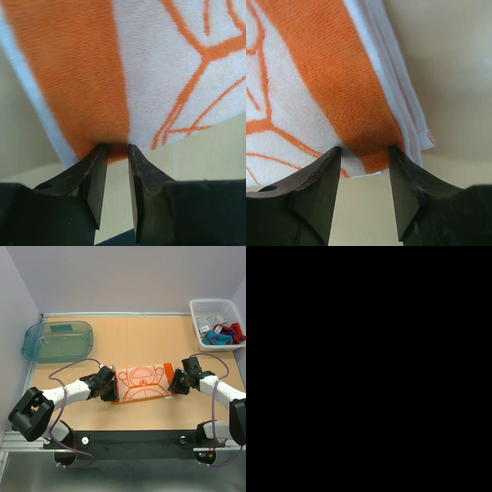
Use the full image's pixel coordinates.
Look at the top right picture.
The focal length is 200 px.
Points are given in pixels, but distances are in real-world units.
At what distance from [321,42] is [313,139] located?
7.5cm

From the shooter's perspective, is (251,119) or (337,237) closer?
(251,119)

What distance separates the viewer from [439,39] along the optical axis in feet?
0.346

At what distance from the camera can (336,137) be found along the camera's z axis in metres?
0.153

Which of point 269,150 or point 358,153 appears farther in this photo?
point 269,150

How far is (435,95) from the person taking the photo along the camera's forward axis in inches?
4.76

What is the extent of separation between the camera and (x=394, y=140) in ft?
0.460

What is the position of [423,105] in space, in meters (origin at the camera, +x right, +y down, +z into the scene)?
(0.034, -0.011, 0.126)

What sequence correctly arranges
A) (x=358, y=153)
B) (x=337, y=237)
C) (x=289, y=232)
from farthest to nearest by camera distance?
(x=337, y=237) → (x=358, y=153) → (x=289, y=232)

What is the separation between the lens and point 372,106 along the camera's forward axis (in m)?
0.131

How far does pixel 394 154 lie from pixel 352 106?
0.042 meters

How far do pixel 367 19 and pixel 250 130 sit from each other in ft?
0.457

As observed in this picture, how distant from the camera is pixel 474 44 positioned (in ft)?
0.333

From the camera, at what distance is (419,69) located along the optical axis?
116 mm

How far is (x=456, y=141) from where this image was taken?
132mm

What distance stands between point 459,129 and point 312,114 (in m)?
0.101

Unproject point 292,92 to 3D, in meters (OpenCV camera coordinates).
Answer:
(-0.054, -0.021, 0.143)
